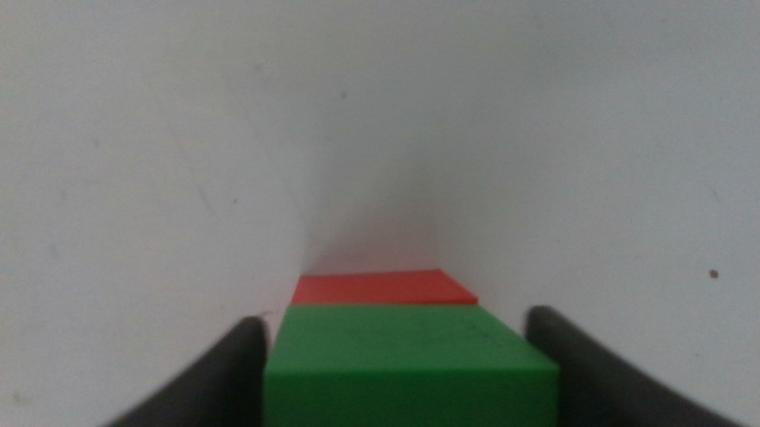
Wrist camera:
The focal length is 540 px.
(1) How far apart are the fingertips and the red cube near (x=380, y=288)? Use a full sentence.
Solution: From the fingertips, the distance to the red cube near (x=380, y=288) comes to 0.05 m.
(2) Could you estimate how far the green cube near (x=404, y=363) is from the fingertips of the gripper? Use a full sentence.
Solution: The distance from the fingertips to the green cube near (x=404, y=363) is 0.02 m.
